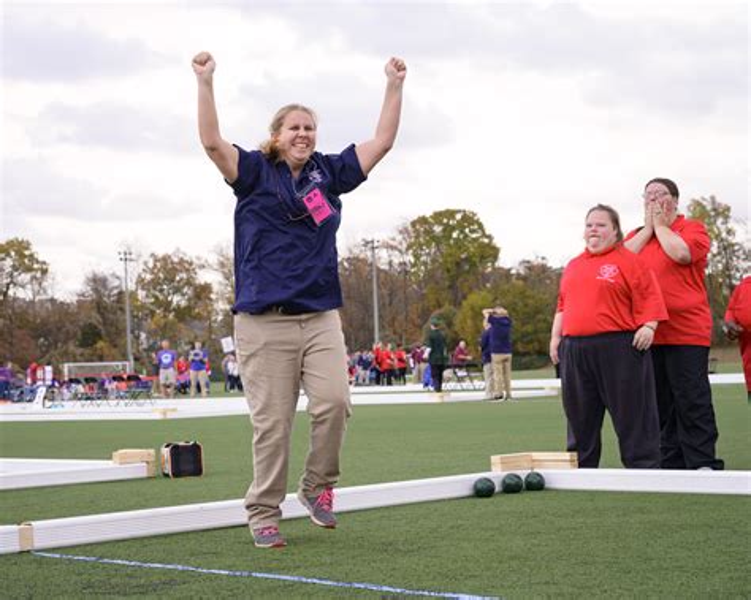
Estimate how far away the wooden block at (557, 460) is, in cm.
829.7
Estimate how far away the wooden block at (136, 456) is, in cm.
1035.2
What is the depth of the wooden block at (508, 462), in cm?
834.4
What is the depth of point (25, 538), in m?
6.008
